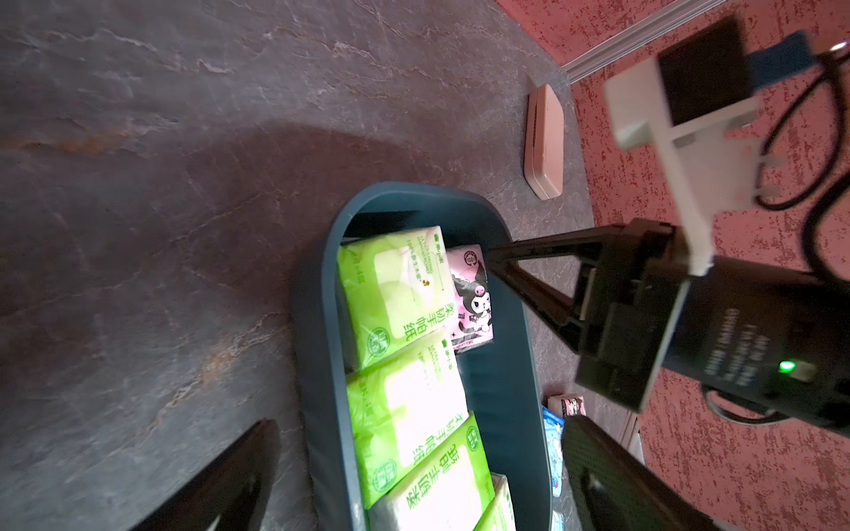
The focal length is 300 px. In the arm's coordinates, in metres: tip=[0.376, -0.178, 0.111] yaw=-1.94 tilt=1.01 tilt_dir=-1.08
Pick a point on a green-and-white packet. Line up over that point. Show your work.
Green-and-white packet: pixel (405, 395)
Where the gripper would land: (348, 410)
Error right in the image: about 0.029 m
Error up in the image: about 0.002 m
Image right, in the arm's axes = (cos(yaw), sin(yaw)) = (cos(-1.94), sin(-1.94)) = (-0.361, -0.933)
Image up, in the arm's axes = (-sin(yaw), cos(yaw)) = (0.933, -0.361)
Move = error right * image right + error up * image up = 0.029 * (-0.361, -0.933) + 0.002 * (0.933, -0.361) = (-0.009, -0.028) m
Target = tip + move = (0.376, -0.178) + (-0.009, -0.028) = (0.367, -0.206) m
Distance to move = sqrt((-0.009)^2 + (-0.028)^2) = 0.029 m
Already lined up (within 0.02 m)? 0.029 >= 0.02, so no
